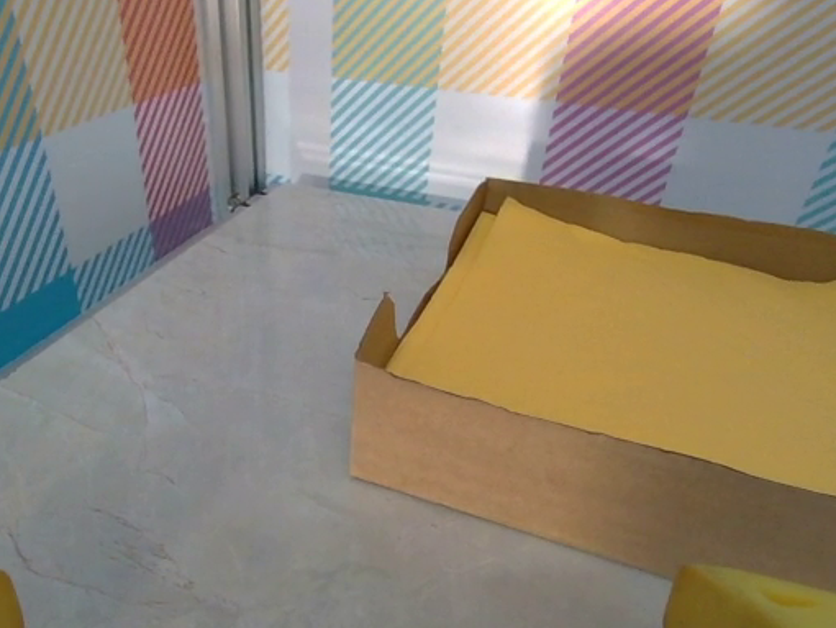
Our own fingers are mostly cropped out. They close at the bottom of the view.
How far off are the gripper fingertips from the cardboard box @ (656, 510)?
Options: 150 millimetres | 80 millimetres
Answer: 150 millimetres
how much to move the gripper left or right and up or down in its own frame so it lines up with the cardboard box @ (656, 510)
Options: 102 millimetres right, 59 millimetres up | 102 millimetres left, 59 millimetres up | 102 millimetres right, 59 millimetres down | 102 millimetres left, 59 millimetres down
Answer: 102 millimetres right, 59 millimetres down
